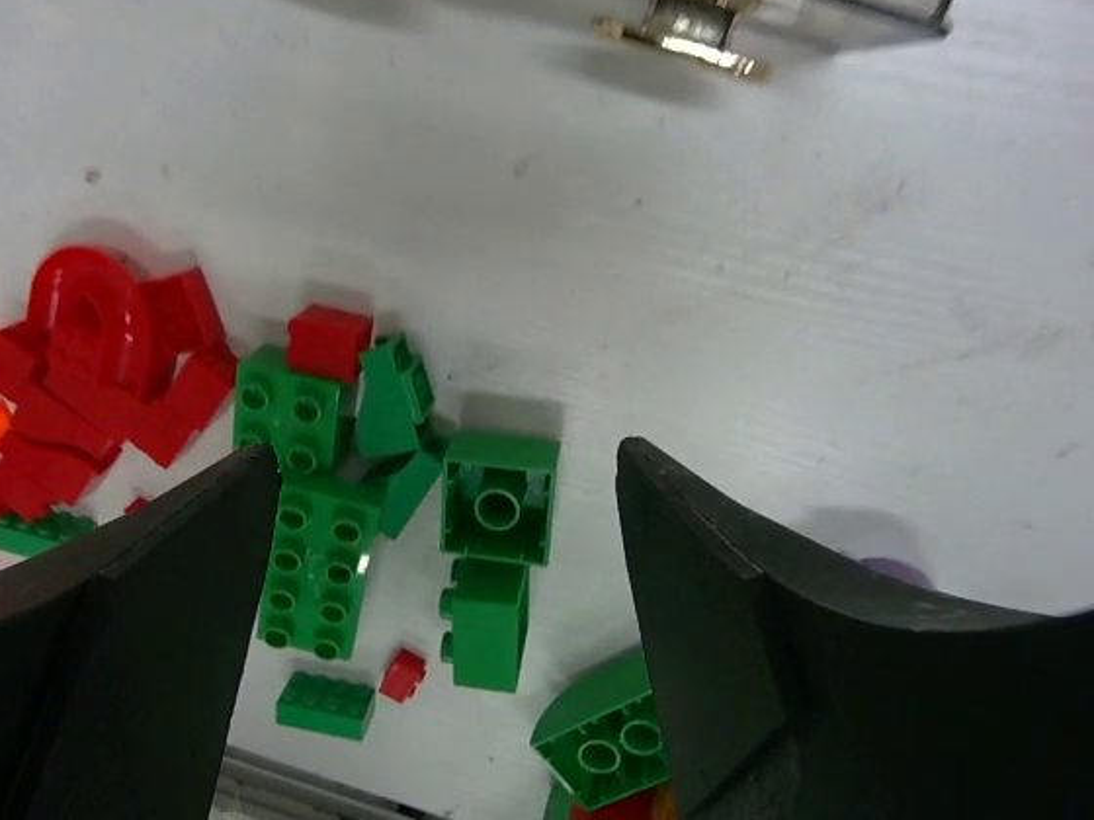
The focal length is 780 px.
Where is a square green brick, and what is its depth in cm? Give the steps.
Location: (288, 410)
Edges: (237, 385), (346, 446)
Span in pixels = sqrt((346 - 237)^2 + (446 - 385)^2) = 125 px
Physical span ≈ 3.6 cm
Depth = focal length * physical span / span in pixels = 780 * 3.6 / 125 = 22.5 cm
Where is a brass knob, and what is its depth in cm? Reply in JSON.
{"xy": [692, 18], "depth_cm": 15.7}
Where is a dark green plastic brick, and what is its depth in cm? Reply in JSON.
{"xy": [327, 516], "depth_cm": 22.3}
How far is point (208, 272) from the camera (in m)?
0.23
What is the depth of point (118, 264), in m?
0.23
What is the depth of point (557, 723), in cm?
24.3
